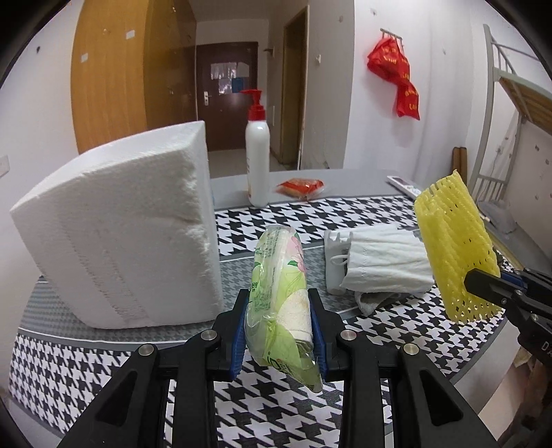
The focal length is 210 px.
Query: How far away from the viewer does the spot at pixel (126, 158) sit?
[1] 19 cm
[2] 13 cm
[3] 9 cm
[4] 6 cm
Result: [3] 9 cm
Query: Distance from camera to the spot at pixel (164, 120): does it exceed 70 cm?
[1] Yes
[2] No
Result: [1] Yes
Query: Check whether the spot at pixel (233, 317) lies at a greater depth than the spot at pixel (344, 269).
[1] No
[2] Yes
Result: [1] No
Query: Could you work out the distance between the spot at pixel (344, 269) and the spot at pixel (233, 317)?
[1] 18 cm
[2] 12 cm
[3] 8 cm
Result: [1] 18 cm
